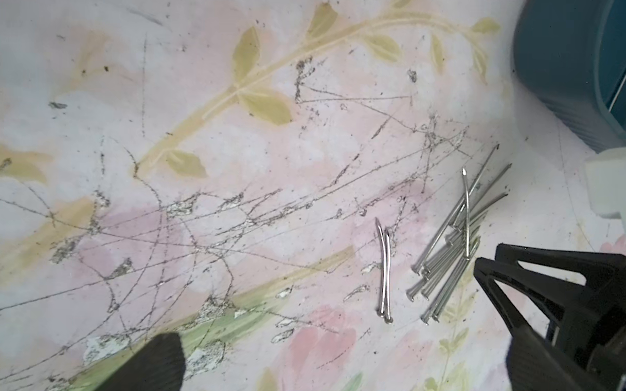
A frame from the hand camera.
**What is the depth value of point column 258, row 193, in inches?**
7.9 in.

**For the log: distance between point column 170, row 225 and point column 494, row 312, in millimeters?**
314 mm.

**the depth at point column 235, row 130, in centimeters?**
18.3 cm.

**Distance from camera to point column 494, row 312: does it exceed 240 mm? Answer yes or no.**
Yes.

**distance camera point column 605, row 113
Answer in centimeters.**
20.2 cm.

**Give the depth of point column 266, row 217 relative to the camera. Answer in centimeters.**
20.7 cm.

